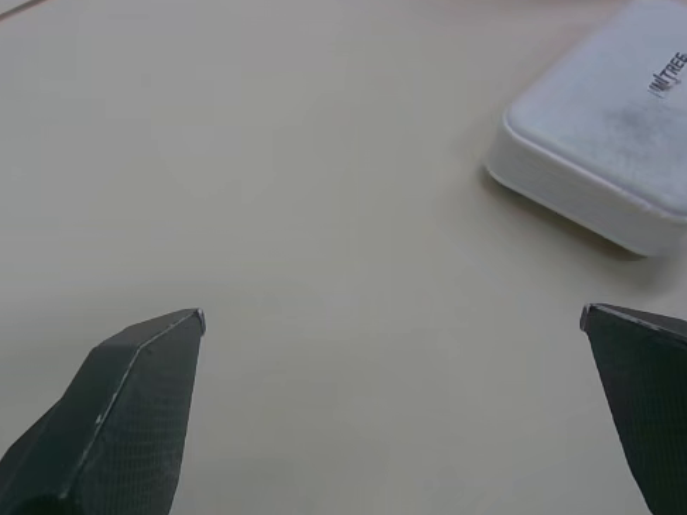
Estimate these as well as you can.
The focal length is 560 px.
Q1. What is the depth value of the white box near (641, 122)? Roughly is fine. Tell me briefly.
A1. About 0.22 m from the camera.

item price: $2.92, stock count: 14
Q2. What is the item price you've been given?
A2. $2.92

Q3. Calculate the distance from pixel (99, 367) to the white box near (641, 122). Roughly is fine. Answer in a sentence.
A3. That's roughly 0.22 m.

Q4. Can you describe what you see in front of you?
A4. I see a plain, pale surface with a rounded, box-like object partly in view at the upper right, with dark lettering on top. Two dark gripper fingers reach in from the lower left and lower right, with nothing between them.

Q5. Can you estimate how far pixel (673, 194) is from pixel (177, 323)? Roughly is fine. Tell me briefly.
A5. About 0.18 m, straight-line.

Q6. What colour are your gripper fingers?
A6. My gripper fingers are black.

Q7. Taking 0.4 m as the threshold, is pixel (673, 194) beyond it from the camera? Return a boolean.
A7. false

